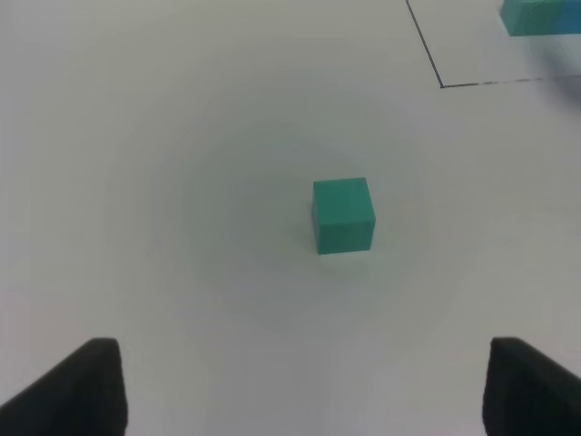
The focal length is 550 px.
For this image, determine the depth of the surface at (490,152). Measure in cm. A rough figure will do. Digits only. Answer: 48
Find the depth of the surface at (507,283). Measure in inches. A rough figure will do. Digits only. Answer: 16
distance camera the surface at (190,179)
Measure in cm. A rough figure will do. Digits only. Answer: 47
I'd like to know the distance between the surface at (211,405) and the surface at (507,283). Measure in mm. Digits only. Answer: 228
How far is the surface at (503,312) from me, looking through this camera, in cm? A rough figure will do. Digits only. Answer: 40
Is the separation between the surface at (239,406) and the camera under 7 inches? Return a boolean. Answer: false
